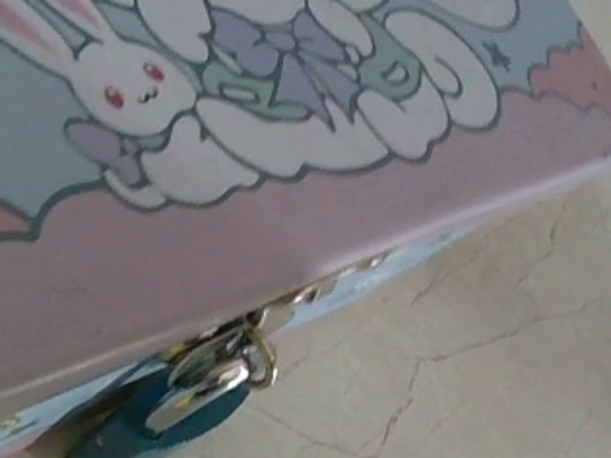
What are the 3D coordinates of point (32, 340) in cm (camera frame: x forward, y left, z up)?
(6.5, 2.4, -1.0)

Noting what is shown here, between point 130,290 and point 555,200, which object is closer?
point 130,290

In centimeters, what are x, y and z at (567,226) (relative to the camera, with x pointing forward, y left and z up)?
(27.7, -9.0, 0.0)

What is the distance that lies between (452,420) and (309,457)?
0.05 meters

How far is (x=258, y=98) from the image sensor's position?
0.302 feet

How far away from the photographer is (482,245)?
0.781ft

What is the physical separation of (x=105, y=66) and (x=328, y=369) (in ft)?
0.36

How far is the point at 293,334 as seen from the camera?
172 millimetres

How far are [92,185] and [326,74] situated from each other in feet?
0.13

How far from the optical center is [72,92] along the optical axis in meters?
0.08

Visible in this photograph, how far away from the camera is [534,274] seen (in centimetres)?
24.9

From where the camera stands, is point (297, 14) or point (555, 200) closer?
point (297, 14)

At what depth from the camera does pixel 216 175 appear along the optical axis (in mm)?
84

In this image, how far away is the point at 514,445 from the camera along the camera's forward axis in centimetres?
20.3

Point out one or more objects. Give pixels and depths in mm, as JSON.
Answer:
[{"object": "tin", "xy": [90, 163], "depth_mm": 74}]

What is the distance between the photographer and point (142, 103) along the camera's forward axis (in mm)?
81

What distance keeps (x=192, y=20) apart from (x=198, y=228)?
0.03 m
